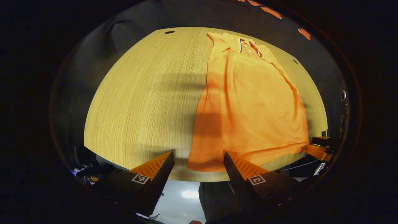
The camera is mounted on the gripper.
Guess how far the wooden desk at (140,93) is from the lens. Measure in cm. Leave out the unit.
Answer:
19.0
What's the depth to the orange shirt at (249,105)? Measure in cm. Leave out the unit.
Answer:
19.2
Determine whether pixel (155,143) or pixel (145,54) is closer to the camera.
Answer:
pixel (155,143)
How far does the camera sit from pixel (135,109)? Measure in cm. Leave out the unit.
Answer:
17.8
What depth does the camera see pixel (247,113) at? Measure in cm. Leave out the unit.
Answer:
18.7
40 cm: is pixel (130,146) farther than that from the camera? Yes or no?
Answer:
no
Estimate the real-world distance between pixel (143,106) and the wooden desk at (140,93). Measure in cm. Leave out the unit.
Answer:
4.0
